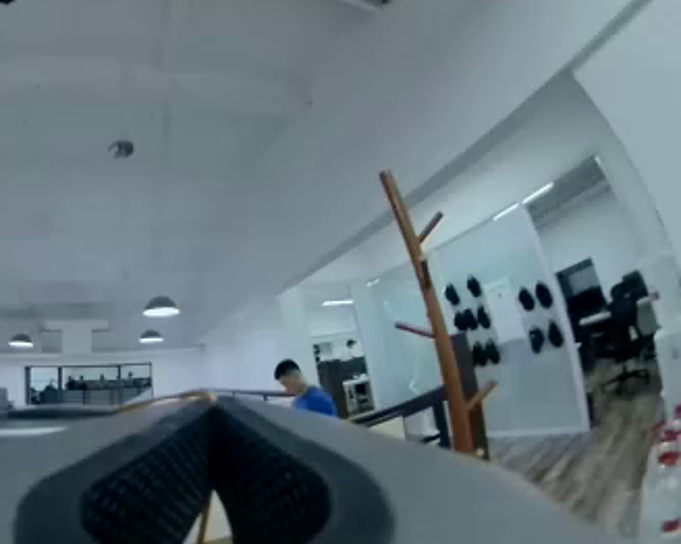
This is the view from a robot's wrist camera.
[request] Figure out whether the point at 216,125 or the point at 447,210 is nearer the camera.
[reply] The point at 216,125
[request] How far is the point at 214,239 from me, looking through this camera?
[reply] 4.63 m
[request] What's the range from the camera to the point at 466,221?
[reply] 3.98 m
